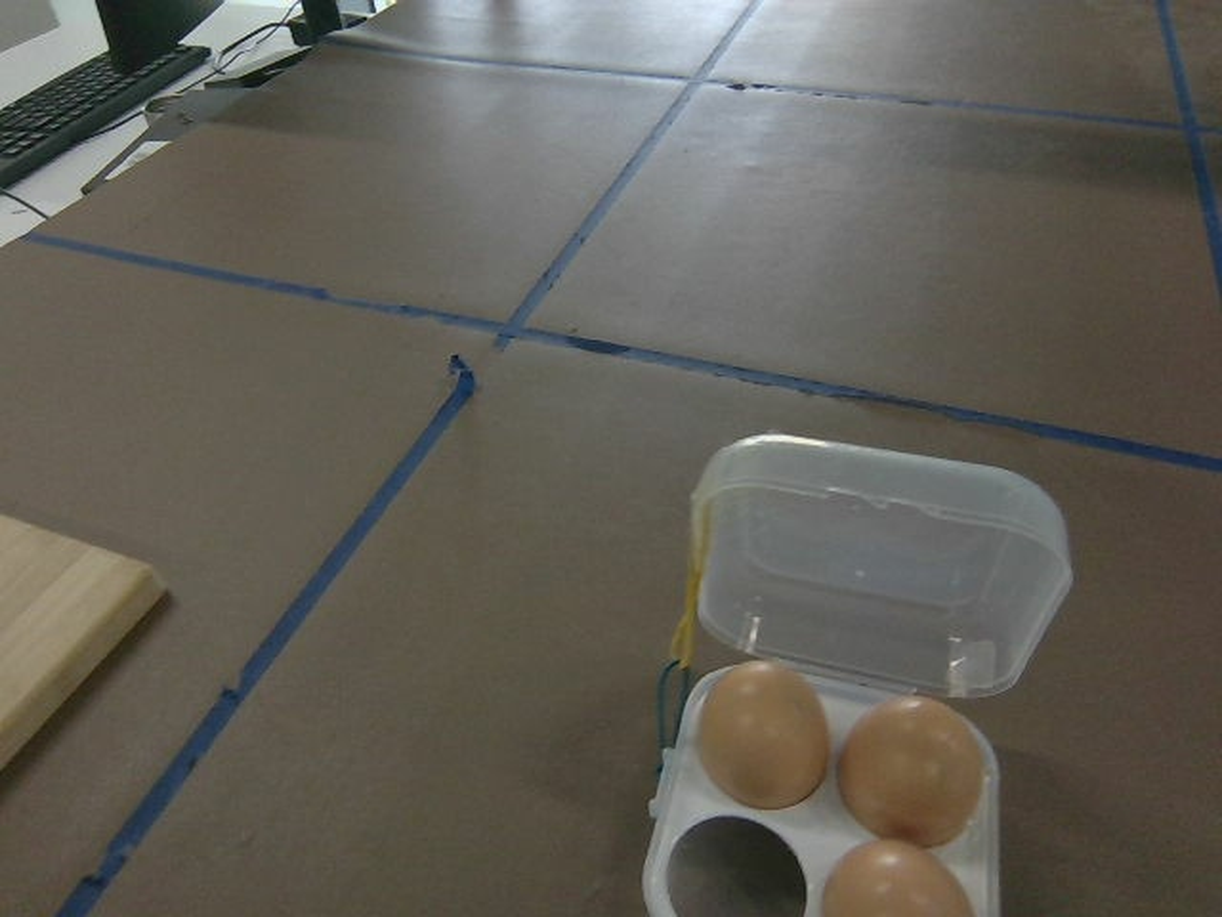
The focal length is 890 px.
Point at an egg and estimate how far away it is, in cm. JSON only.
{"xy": [766, 746], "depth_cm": 27.2}
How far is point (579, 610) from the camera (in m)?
0.384
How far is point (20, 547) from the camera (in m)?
0.400
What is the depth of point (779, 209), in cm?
62.8
